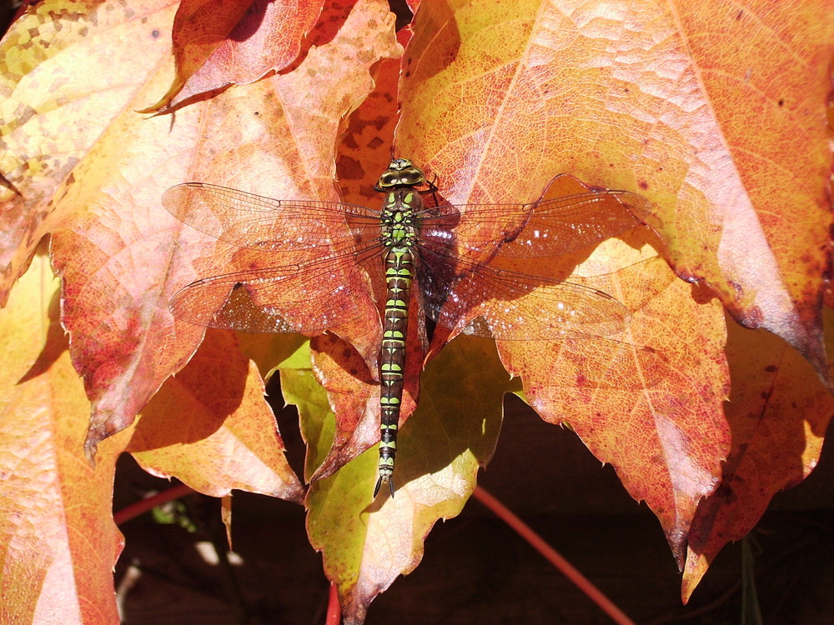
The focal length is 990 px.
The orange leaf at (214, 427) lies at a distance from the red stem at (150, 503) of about 6.8 centimeters.
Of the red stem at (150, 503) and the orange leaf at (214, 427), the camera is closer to the orange leaf.
